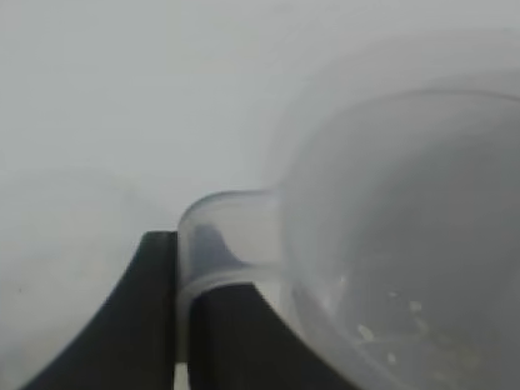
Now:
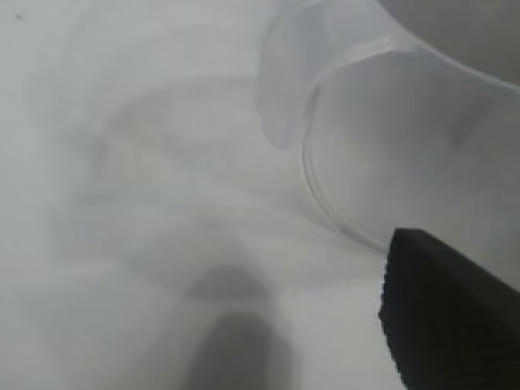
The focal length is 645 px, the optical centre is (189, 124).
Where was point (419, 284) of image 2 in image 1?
on the gripper
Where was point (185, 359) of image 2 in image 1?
out of view
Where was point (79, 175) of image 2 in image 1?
out of view
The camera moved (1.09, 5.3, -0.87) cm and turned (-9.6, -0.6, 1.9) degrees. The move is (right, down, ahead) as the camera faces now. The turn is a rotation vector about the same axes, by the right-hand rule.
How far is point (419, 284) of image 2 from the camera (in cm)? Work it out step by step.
In image 1: it moves with the camera, so can't triangulate
Depth ≈ 10.8 cm
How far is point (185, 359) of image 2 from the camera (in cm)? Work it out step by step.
In image 1: out of view, so can't triangulate
Depth ≈ 15.2 cm
